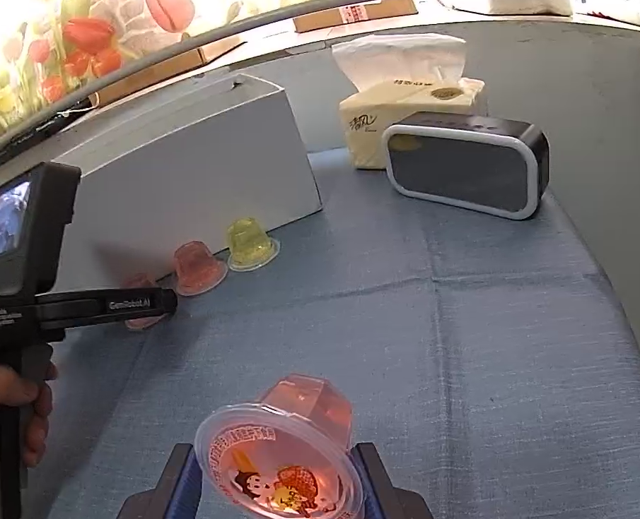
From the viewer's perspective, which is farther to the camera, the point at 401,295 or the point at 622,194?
the point at 622,194

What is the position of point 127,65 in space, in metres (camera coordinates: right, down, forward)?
(-0.265, -0.298, 0.549)

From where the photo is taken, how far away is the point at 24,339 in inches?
7.04

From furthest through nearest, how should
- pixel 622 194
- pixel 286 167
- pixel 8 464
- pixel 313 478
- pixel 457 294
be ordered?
pixel 622 194 > pixel 286 167 > pixel 457 294 > pixel 8 464 > pixel 313 478

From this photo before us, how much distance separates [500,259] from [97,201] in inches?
12.34

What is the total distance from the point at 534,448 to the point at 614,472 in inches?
1.77

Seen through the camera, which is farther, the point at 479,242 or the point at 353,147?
the point at 353,147

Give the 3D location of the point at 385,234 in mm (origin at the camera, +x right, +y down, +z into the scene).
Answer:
(53, -21, 348)

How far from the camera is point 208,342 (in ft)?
0.951

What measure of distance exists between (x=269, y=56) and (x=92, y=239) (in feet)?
1.231

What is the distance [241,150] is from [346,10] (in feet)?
1.602

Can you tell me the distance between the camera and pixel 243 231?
351 millimetres

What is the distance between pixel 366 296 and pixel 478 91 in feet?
0.809

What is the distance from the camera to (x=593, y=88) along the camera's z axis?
1.663 feet

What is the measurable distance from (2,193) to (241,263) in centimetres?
19.9

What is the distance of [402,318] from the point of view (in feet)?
0.874

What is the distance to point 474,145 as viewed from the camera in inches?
12.33

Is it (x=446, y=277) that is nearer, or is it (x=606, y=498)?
(x=606, y=498)

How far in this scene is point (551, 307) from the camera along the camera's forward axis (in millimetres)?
244

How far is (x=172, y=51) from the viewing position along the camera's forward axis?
539mm

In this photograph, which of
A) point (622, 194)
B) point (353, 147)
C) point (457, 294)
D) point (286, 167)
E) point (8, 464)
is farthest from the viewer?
point (622, 194)

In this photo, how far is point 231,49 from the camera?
0.729 m

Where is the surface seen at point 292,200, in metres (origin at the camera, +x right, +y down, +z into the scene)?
(-0.024, -0.053, 0.392)
